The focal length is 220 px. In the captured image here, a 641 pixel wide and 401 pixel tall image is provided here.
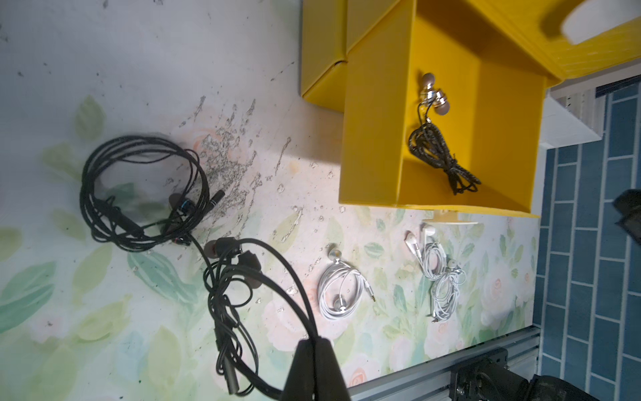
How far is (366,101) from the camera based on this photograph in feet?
0.49

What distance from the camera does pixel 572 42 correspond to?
147mm

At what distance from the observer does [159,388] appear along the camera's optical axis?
0.19 m

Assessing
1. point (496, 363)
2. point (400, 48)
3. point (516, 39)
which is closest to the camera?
point (400, 48)

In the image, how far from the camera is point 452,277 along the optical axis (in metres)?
0.38

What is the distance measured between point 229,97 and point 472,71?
24.5cm

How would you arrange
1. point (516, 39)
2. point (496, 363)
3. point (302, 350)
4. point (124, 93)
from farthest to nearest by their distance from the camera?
point (496, 363) → point (124, 93) → point (516, 39) → point (302, 350)

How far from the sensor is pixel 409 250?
33.2 centimetres

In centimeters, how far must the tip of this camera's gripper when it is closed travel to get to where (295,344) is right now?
17.4

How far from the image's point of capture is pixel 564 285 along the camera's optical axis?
56.8 centimetres

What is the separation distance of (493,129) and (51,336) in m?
0.40

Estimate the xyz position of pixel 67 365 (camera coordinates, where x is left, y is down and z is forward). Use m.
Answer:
(0.175, 0.100, 0.159)

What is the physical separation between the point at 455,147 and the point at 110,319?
33.8 centimetres

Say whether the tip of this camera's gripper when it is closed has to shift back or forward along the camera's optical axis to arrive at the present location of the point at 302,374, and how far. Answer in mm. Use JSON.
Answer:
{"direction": "back", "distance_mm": 24}

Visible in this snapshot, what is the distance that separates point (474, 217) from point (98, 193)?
52.0cm

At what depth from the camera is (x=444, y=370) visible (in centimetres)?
38.6

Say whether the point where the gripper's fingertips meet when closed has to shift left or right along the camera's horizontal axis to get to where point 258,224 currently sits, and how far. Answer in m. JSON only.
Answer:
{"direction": "left", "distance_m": 0.054}

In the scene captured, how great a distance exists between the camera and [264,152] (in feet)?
0.73

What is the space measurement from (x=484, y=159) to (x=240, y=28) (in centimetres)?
27.1

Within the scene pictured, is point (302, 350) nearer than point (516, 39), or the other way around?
point (302, 350)

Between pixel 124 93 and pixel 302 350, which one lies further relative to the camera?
pixel 124 93

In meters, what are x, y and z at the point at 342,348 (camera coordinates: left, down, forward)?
(-0.037, 0.155, 0.279)

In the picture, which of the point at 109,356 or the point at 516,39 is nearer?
the point at 516,39

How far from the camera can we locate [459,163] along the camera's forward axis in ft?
0.78

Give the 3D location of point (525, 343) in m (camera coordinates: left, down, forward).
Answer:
(-0.521, 0.291, 0.547)

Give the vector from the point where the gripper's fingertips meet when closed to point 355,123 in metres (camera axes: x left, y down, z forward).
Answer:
(-0.029, -0.110, 0.062)

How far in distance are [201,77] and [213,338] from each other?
21.6 centimetres
